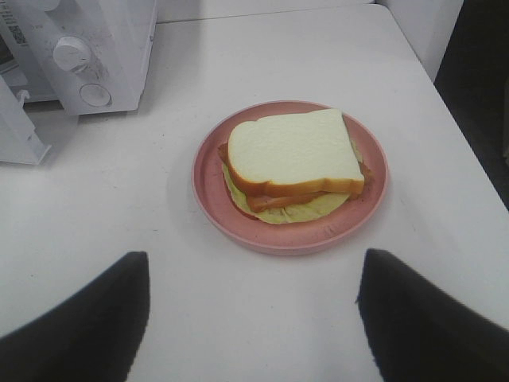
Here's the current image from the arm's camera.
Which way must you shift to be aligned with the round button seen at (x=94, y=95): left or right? left
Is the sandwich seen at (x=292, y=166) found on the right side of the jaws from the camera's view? yes
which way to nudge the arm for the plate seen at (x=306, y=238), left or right right
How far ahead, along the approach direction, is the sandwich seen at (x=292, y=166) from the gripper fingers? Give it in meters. 0.271 meters
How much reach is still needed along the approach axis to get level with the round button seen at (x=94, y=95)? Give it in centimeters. 40.2 centimeters
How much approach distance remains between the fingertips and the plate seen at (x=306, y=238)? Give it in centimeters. 24.2 centimeters
